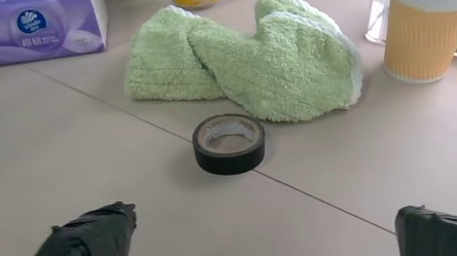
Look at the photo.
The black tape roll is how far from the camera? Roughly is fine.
28 centimeters, roughly.
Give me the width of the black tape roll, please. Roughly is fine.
Around 5 centimeters, I'd say.
